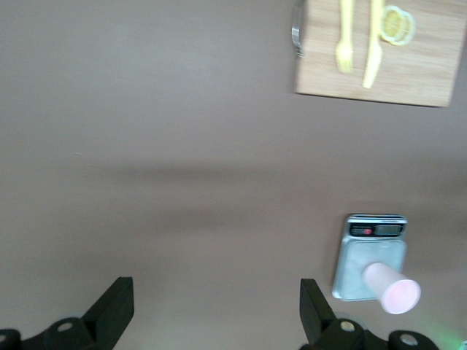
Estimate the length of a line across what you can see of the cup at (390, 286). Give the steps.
True size ≈ 7.0 cm
Opposite edges: (380, 304), (398, 273)
Apparent size = √((398 - 380)² + (304 - 273)²) = 36 px
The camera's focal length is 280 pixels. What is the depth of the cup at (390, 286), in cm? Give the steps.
Depth = focal length · true size / apparent size = 280 · 7.0 / 36 = 54.4 cm
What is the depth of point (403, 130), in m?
0.589
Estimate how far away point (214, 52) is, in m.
0.487
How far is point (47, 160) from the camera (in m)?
0.482
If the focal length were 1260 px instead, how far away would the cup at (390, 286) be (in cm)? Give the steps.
Depth = focal length · true size / apparent size = 1260 · 7.0 / 36 = 245.0 cm
